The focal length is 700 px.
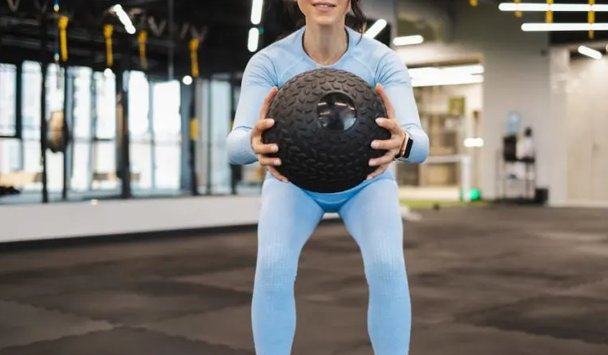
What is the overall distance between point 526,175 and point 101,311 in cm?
1028

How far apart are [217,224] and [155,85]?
70.5 inches

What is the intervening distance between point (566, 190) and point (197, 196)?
762 centimetres

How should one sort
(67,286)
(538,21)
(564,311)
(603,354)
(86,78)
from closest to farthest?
(603,354), (564,311), (67,286), (86,78), (538,21)

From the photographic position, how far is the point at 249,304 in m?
3.77

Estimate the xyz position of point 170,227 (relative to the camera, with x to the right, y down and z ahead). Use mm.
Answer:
(-1451, 548, 7608)

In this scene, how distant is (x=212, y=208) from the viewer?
8.03 meters

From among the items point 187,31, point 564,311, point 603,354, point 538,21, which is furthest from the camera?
point 538,21

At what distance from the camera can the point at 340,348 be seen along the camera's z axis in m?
2.79

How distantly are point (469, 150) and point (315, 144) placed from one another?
44.4 ft

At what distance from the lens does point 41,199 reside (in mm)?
6896

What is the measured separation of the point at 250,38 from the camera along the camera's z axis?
8.52 m

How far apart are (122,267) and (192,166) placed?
3141mm

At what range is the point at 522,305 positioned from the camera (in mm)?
3654

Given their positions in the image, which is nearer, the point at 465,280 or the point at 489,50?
the point at 465,280

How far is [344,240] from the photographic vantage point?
716 centimetres

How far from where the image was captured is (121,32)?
792cm

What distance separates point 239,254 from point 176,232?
70.9 inches

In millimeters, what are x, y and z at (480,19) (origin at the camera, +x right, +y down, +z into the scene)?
(3344, -2994, 13166)

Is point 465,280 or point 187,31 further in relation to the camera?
point 187,31

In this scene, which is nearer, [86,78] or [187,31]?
[187,31]

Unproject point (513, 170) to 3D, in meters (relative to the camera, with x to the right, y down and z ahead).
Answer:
(3.84, -0.13, 12.68)

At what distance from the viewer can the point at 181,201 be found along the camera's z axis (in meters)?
7.72
